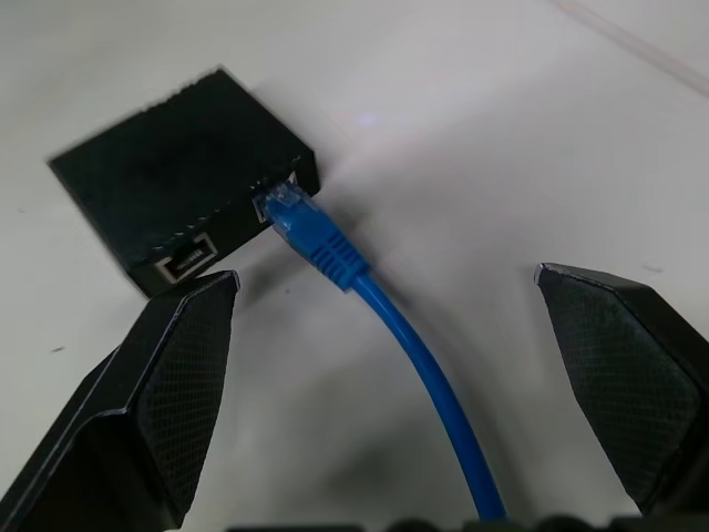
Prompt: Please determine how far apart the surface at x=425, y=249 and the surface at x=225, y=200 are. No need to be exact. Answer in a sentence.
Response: They're about 2 inches apart.

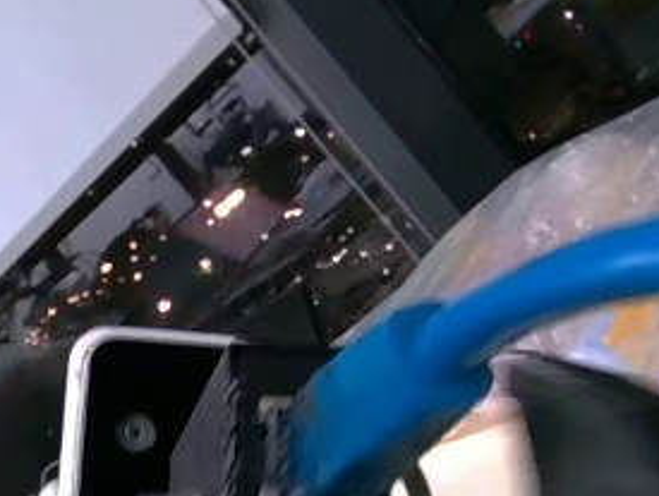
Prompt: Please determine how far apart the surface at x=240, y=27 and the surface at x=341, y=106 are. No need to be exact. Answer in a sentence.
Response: They're about 6 inches apart.

